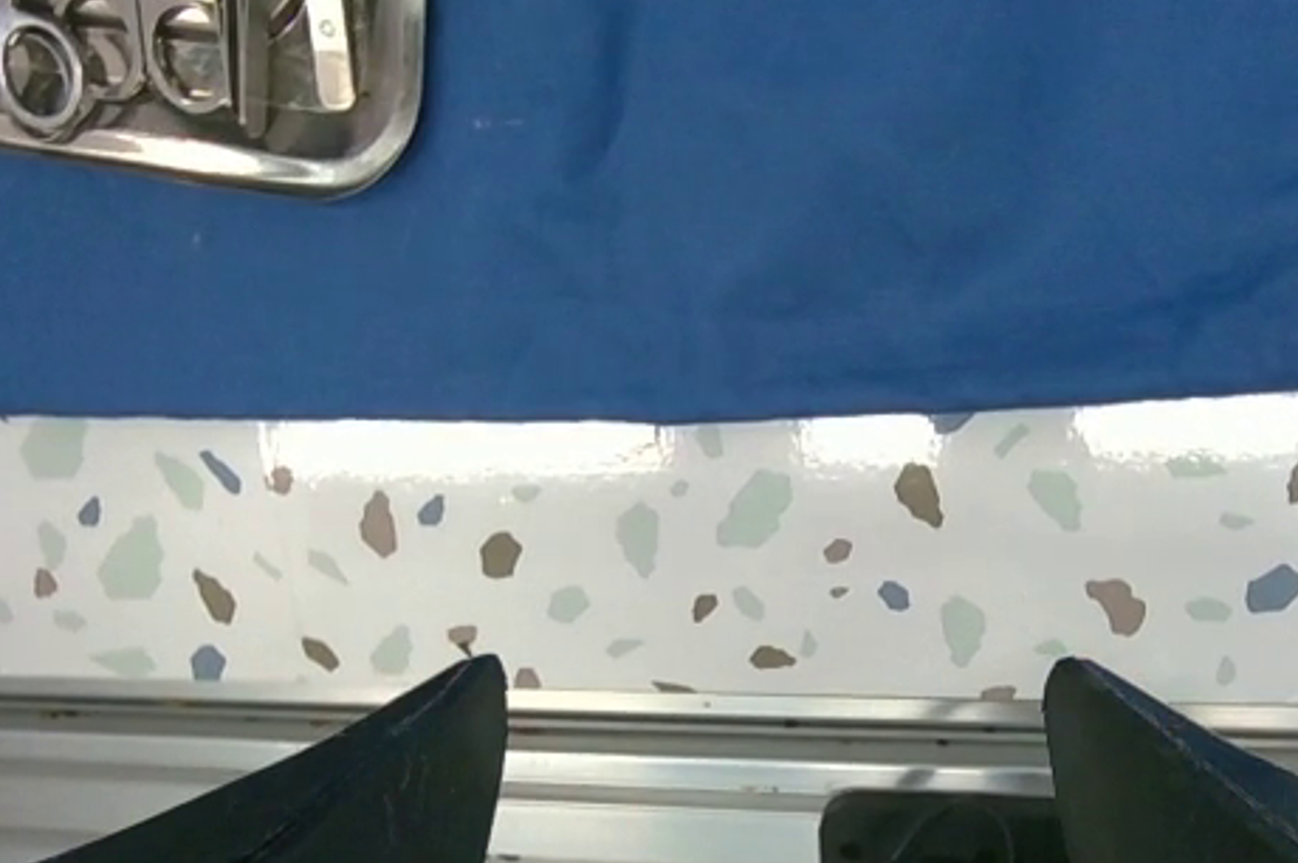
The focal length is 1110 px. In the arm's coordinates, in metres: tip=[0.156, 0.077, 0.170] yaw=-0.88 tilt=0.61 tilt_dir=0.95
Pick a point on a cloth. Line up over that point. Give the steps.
Cloth: at (797, 136)
Where the gripper would land: (888, 446)
Offset right in the image ≈ -0.022 m
Offset up in the image ≈ 0.080 m
Image right, in the arm's axes = (cos(yaw), sin(yaw)) = (cos(-0.88), sin(-0.88)) = (0.637, -0.771)
Image up, in the arm's axes = (-sin(yaw), cos(yaw)) = (0.771, 0.637)
Move = offset right × image right + offset up × image up = -0.022 × (0.637, -0.771) + 0.080 × (0.771, 0.637) = (0.048, 0.068) m
New position = tip + move = (0.156, 0.077) + (0.048, 0.068) = (0.204, 0.145) m
Length of the move = √(0.048² + 0.068²) = 0.083 m
Already lined up (within 0.02 m)? 0.083 ≥ 0.02, so no
